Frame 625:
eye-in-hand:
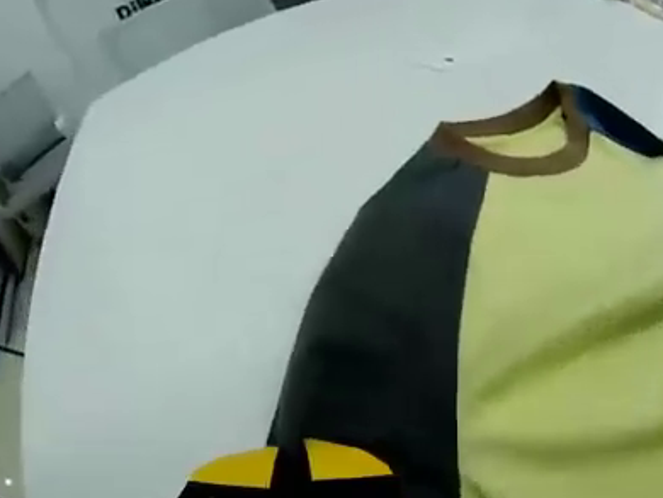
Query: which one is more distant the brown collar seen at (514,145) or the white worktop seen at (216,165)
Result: The white worktop
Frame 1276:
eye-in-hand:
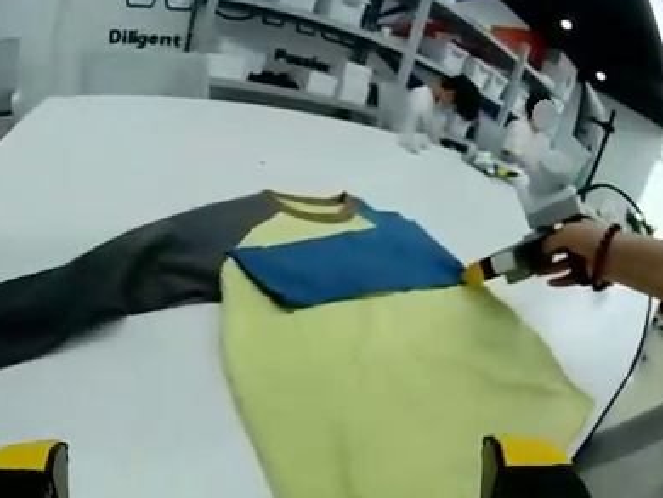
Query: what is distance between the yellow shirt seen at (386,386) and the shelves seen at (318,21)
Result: About 234.5 cm
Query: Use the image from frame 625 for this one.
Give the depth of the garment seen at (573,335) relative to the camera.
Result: About 13.5 cm
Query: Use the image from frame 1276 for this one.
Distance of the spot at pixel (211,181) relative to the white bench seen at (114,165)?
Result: About 14.8 cm
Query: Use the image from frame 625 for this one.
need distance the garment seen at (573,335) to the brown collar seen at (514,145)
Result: About 14.1 cm
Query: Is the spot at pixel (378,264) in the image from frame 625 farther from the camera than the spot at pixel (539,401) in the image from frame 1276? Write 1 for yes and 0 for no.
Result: 0
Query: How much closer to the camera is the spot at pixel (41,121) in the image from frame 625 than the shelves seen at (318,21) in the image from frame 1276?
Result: 65.3 cm
